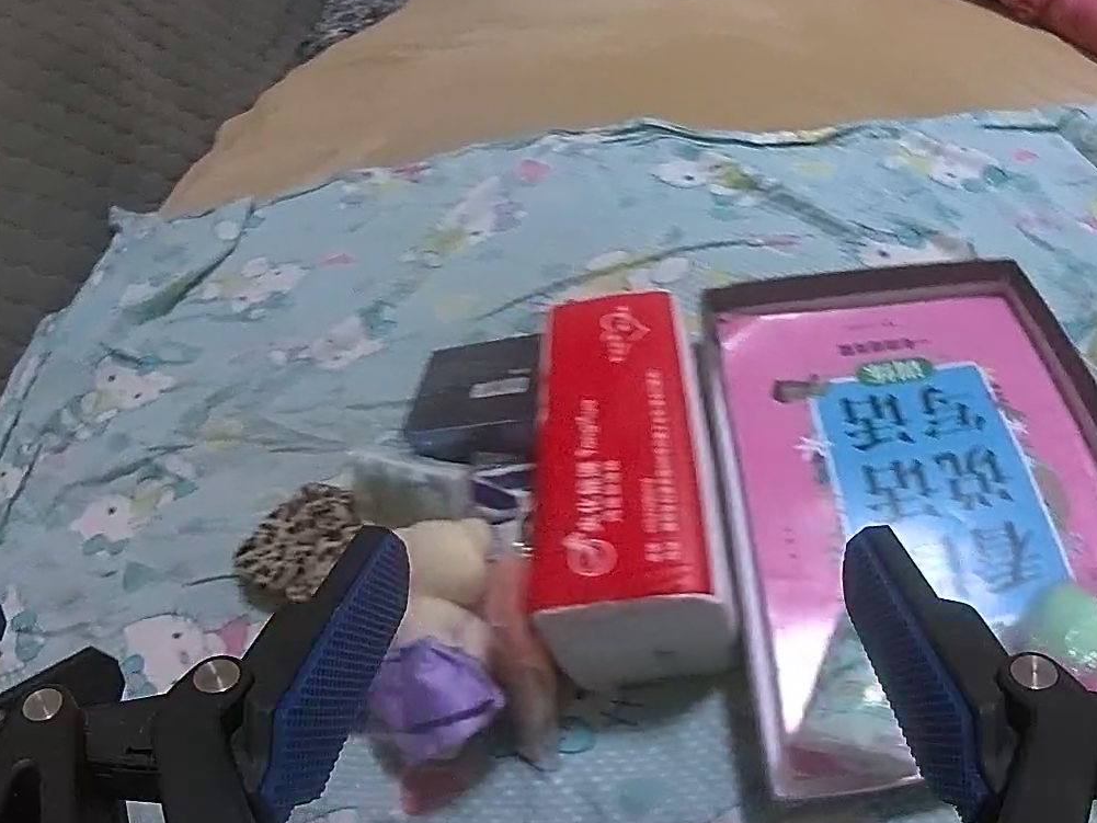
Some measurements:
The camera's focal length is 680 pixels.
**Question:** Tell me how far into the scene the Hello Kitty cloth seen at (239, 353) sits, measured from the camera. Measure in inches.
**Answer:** 20.3in

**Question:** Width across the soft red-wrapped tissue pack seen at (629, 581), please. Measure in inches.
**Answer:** 2.9in

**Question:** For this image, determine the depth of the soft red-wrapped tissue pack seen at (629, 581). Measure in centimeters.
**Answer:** 24.2cm

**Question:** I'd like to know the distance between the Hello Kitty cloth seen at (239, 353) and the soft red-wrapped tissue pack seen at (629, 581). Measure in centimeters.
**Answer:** 44.3cm

